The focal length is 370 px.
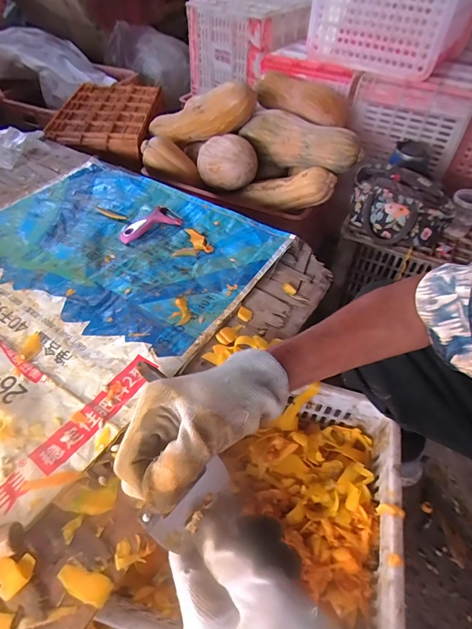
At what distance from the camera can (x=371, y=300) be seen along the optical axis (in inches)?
13.61

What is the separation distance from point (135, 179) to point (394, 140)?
719mm

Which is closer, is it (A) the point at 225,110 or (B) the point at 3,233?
(B) the point at 3,233

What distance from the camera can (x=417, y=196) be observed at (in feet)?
2.625

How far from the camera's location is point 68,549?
378 millimetres

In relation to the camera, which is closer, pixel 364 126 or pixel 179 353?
pixel 179 353

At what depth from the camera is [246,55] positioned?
118.8 centimetres

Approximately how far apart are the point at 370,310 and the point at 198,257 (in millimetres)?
404

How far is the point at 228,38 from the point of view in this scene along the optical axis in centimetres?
117.0

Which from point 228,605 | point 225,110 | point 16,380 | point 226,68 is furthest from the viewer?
point 226,68

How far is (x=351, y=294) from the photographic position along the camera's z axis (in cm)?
100.2

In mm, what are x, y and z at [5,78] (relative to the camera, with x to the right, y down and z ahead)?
(-922, -948, 1467)

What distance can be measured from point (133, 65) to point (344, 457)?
190.7cm

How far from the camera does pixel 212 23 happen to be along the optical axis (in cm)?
116.8

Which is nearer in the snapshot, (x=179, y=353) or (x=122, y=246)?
(x=179, y=353)

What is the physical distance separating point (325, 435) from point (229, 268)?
0.334m

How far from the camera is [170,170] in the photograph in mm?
994

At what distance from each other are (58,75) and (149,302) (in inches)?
47.01

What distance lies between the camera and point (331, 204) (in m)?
1.118

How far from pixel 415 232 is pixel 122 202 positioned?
0.654 m

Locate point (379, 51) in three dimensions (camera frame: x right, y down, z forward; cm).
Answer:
(36.8, -67.5, 93.7)

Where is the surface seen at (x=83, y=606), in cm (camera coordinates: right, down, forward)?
(-14.5, 27.7, 34.8)

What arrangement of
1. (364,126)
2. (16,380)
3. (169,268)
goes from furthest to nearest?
(364,126) > (169,268) > (16,380)
